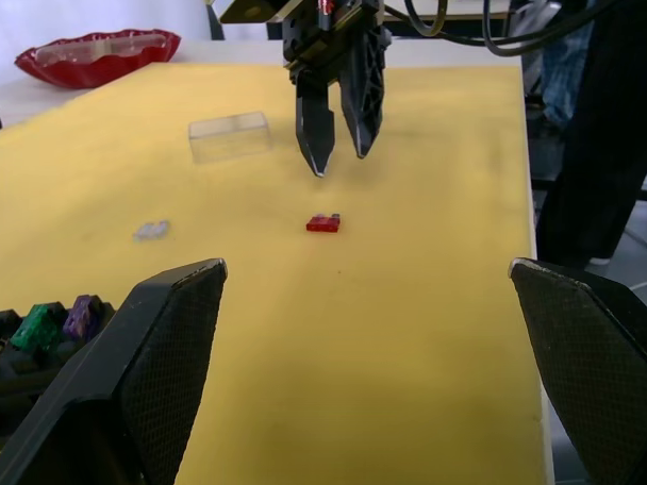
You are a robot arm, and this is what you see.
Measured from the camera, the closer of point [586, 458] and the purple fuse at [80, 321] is point [586, 458].
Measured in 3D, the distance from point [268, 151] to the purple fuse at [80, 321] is 22.1cm.
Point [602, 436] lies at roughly 6.9cm from the camera.
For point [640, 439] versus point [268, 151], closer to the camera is point [640, 439].
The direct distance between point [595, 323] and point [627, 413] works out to 1.4cm.
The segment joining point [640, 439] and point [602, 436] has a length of 0.8cm.
